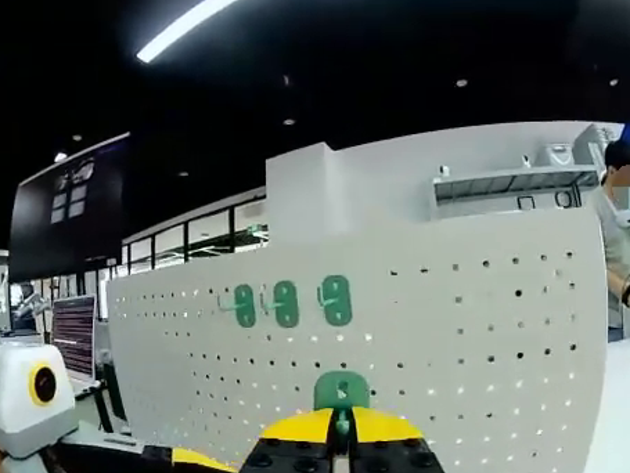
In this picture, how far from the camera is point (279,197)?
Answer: roughly 3.099 m
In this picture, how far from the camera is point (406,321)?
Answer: roughly 0.225 m
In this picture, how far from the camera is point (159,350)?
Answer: roughly 0.357 m
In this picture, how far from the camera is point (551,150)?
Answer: roughly 1.808 m
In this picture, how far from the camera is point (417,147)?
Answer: roughly 2.687 m
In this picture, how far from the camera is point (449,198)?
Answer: roughly 2.319 m
